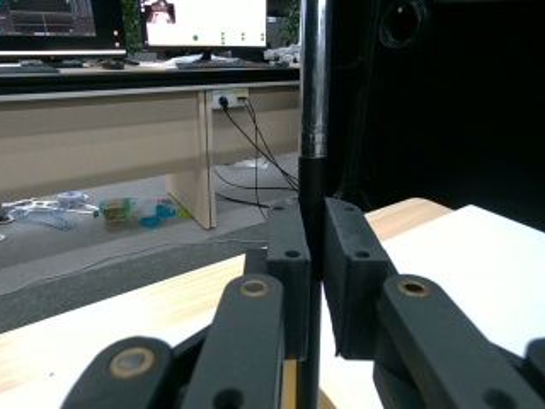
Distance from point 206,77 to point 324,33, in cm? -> 107.6 cm
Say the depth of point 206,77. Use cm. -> 109.8 cm
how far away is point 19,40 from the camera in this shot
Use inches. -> 57.9 in
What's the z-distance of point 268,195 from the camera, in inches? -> 86.9 in
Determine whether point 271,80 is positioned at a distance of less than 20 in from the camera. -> no
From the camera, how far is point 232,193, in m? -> 2.216 m
